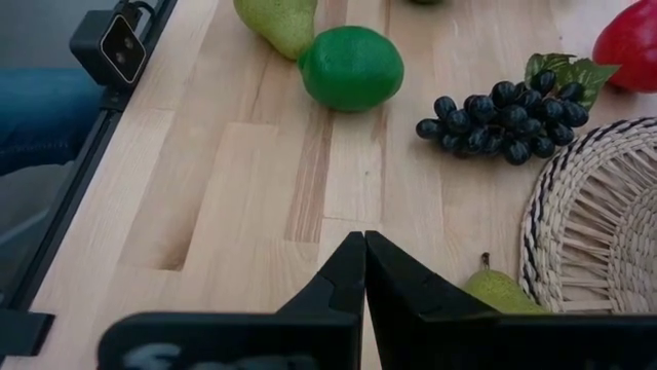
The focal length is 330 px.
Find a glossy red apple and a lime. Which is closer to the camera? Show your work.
Glossy red apple: at (626, 44), depth: about 28.8 cm
Lime: at (350, 63), depth: about 25.1 cm
Comparison: 25.1 < 28.8
Closer to the camera: lime
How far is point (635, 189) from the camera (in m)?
0.272
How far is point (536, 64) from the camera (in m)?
0.280
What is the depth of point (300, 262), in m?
0.238
